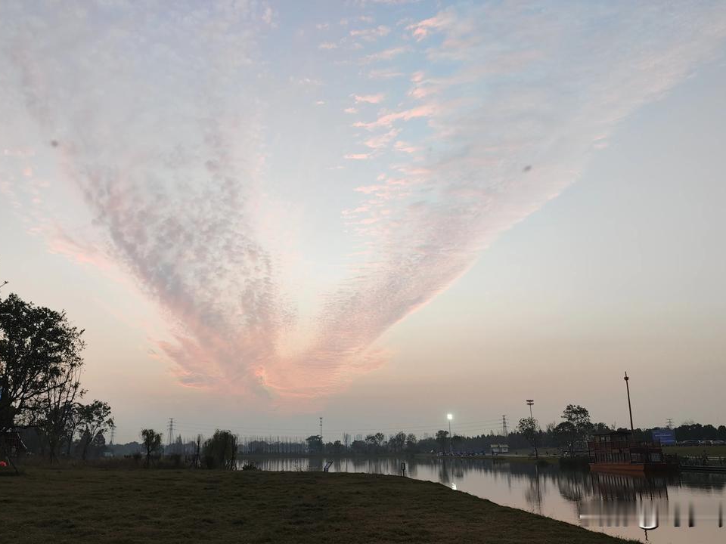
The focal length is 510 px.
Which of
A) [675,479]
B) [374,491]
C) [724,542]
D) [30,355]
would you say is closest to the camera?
[724,542]

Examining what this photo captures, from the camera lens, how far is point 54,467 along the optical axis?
48.5 m

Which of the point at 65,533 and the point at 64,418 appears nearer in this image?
the point at 65,533

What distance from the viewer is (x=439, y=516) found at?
23.3 metres

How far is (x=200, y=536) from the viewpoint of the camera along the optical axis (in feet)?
57.3

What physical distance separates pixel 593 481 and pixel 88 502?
206 feet

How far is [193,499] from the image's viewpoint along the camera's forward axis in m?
26.0

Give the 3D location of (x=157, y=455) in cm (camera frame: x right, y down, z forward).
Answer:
(-2455, 2191, 5882)

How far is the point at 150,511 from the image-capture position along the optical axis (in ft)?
70.8

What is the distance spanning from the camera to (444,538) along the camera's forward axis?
1795cm

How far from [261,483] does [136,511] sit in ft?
48.3

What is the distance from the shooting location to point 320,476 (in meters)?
43.8

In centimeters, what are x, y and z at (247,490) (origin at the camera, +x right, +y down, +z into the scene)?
(-711, 1334, 3064)

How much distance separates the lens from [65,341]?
154 ft

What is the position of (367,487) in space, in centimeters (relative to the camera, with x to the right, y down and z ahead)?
(16, 1468, 3496)

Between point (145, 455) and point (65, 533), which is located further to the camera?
point (145, 455)

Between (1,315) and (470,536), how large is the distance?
37589mm

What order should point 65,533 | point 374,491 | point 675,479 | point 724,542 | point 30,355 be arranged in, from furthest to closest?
1. point 675,479
2. point 30,355
3. point 374,491
4. point 724,542
5. point 65,533

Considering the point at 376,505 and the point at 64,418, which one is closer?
the point at 376,505

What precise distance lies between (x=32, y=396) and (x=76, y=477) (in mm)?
15081

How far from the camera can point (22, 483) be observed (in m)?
30.2

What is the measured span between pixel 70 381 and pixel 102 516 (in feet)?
174

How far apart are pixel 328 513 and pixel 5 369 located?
36.1m
